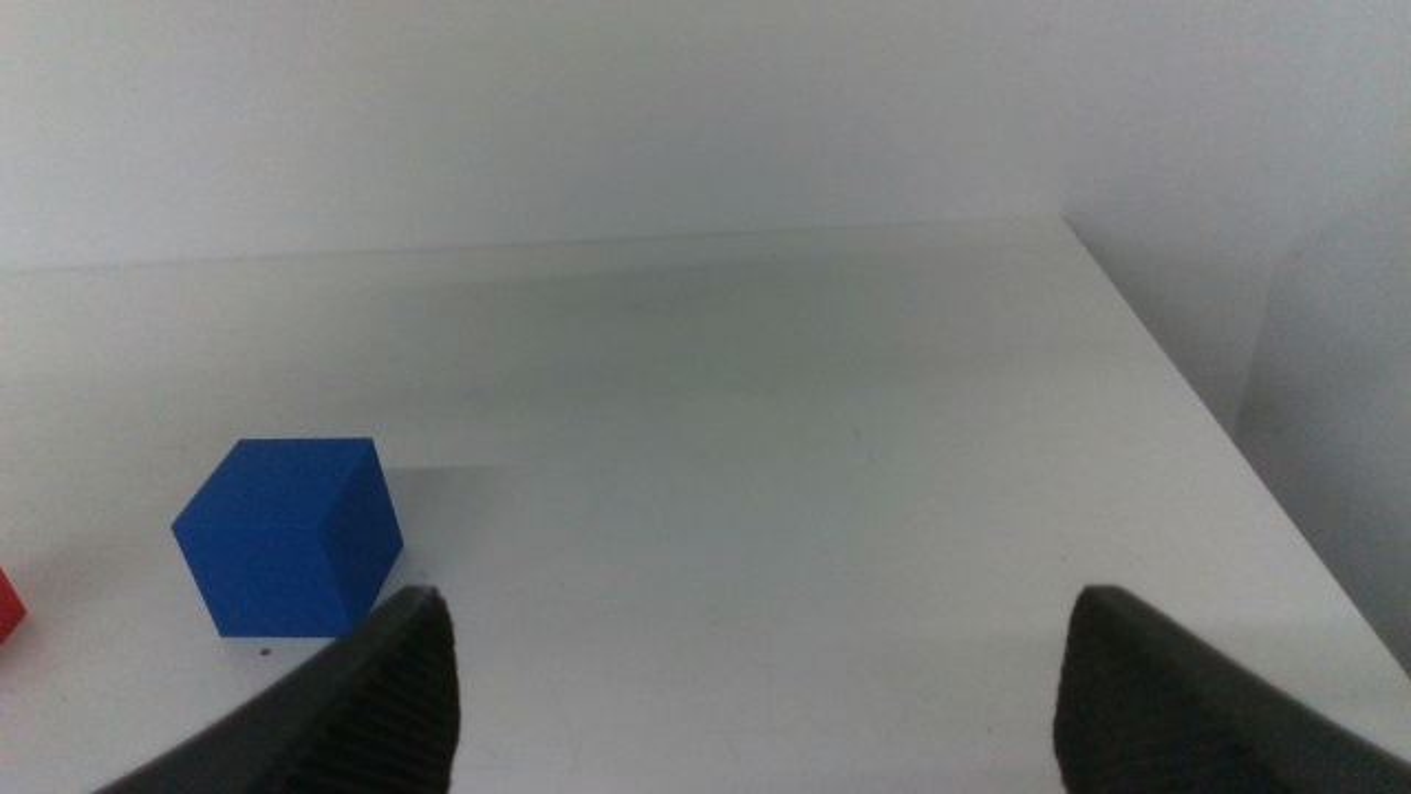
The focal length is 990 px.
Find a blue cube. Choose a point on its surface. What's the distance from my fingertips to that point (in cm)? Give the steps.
Where the fingertips would meet: at (752, 671), depth ≈ 11.9 cm
Blue cube: at (289, 537), depth ≈ 31.6 cm
Ahead = object depth - fingertip depth = 31.6 - 11.9 = 19.7 cm
Right of the fingertips ≈ -13.4 cm
Down from the fingertips ≈ 1.1 cm
Total distance = sqrt(ahead^2 + right^2 + down^2) = sqrt(19.7^2 + (-13.4)^2 + 1.1^2) = 23.9 cm
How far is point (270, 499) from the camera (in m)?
0.326
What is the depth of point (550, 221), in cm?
62.5
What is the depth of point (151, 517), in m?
0.408
